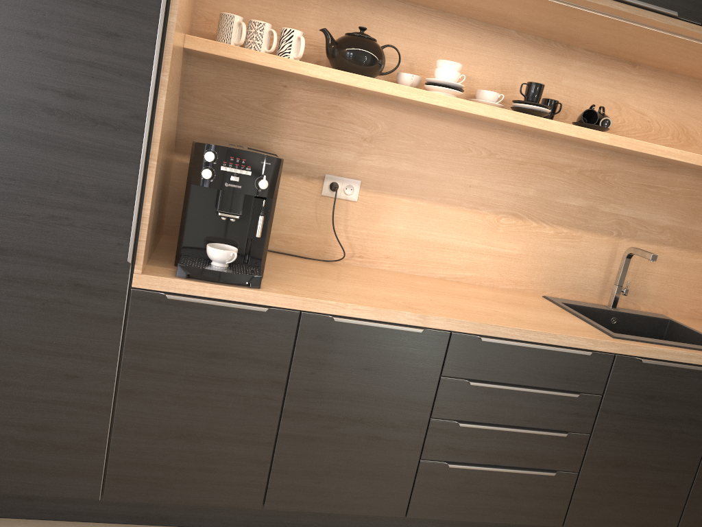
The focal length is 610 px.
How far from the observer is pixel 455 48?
2352mm

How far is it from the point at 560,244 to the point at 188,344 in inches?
65.1

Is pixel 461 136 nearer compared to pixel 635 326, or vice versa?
pixel 461 136

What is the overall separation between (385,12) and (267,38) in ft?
1.63

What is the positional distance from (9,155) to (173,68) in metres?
0.49

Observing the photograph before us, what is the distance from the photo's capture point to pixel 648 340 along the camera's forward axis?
2.20 m

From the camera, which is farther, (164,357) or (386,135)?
(386,135)

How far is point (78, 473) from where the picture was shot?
1846 mm

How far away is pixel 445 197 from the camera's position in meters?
2.49

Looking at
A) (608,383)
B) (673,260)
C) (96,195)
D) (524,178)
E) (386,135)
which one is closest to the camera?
(96,195)

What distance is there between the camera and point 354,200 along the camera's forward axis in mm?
2413

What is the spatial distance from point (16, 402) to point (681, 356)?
7.20 feet

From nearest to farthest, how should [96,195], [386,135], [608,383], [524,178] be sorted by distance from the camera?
[96,195] < [608,383] < [386,135] < [524,178]

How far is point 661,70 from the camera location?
100.0 inches

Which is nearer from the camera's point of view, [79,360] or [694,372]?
[79,360]

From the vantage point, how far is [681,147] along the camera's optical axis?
2.64 meters

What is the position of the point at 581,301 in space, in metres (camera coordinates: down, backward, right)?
(0.17, -2.68, 1.01)

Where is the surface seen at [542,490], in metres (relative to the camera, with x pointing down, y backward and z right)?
(0.82, -2.20, 0.69)

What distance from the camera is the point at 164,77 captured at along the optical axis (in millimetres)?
1632

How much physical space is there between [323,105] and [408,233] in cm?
62

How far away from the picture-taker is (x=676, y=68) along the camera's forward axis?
96.8 inches

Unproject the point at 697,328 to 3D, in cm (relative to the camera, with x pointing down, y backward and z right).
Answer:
(28, -266, 151)

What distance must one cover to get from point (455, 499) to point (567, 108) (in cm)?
160
